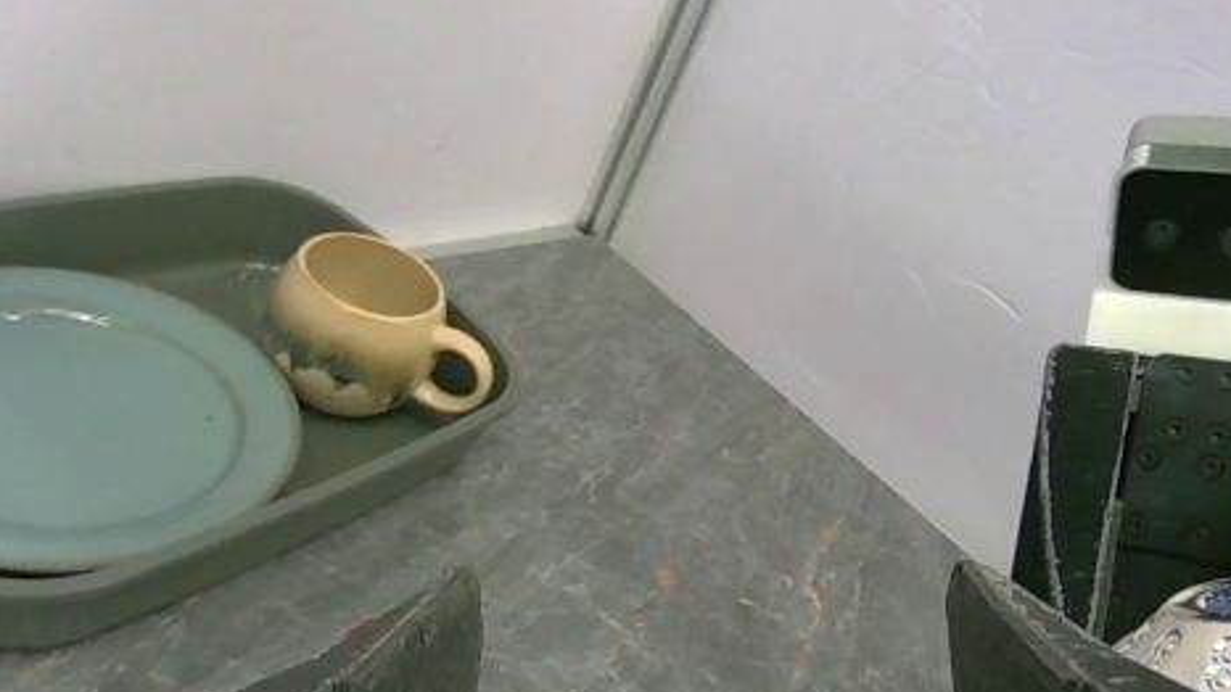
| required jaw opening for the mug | 10.3 cm. |
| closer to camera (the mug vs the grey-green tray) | The mug. |
